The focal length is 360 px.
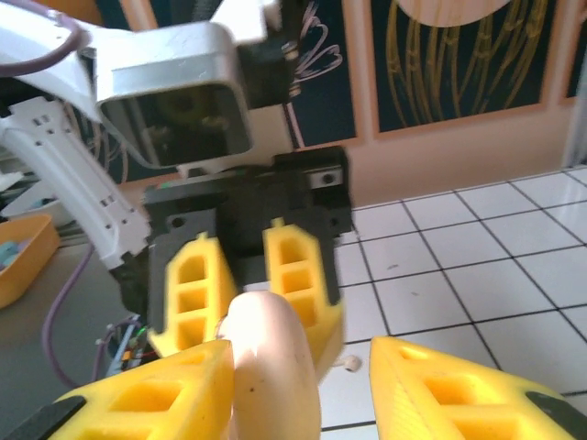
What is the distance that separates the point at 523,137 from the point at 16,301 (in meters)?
1.017

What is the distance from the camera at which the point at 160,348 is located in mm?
124

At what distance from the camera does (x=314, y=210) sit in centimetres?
14.4

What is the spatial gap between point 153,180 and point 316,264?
2.235 ft

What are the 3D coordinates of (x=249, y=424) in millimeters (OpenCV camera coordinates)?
(-10, 47, 83)

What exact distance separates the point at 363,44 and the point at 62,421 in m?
0.676

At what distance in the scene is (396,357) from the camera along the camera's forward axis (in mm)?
75

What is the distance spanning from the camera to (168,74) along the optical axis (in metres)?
0.099

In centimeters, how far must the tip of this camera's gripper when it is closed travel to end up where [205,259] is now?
6.2

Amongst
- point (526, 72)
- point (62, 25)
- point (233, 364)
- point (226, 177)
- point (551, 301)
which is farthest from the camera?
point (526, 72)

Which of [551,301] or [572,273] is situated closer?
[551,301]

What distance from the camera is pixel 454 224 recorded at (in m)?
0.600

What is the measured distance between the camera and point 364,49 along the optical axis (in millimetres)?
624

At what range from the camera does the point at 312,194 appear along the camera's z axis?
17.1cm

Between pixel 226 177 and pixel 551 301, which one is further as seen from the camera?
pixel 551 301

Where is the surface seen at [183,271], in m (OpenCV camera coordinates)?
(-0.042, 0.018, 0.138)

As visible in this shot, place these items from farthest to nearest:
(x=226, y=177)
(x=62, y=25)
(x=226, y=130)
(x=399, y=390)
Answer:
1. (x=62, y=25)
2. (x=226, y=177)
3. (x=226, y=130)
4. (x=399, y=390)

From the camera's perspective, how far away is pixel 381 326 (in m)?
0.456

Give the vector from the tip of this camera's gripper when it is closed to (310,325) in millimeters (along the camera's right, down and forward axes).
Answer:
(4, 2, 37)

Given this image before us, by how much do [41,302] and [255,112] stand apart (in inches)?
26.91

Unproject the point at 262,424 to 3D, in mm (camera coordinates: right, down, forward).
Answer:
(-7, 46, 82)

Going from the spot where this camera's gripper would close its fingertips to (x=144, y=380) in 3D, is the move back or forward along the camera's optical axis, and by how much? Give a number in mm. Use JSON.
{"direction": "back", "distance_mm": 23}

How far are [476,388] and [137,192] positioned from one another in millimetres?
780

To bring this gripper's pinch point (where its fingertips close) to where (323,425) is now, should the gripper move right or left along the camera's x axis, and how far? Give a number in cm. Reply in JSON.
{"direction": "right", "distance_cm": 2.9}

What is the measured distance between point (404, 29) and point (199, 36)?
2.019ft

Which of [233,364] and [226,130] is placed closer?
[233,364]

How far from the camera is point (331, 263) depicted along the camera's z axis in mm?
134
